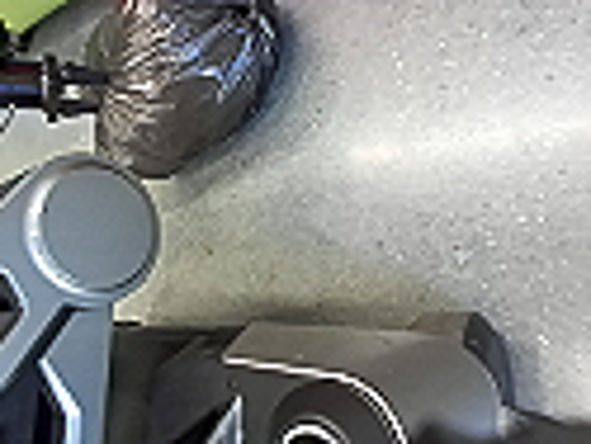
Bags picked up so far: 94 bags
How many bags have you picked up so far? 94 bags
I'd like to know the distance between the bag near (191,77) and the point at (215,87). Report lengths in inches. About 1.3 inches
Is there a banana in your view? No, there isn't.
If I'm looking through this camera, how far away is the point at (257,87)? Report lengths in inches. About 24.4 inches
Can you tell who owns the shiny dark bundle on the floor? No, I can't tell who owns it from the photo.
I'm trying to figure out if the point at (527,318) or the point at (300,361) is closer to the camera. Which? The point at (300,361)
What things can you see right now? I can see a shiny dark plastic bag, a speckled grey floor, a bit of something green in the corner, and grey and black robot parts.
what depth is the bag near (191,77) at
Report lengths in inches. About 22.5 inches
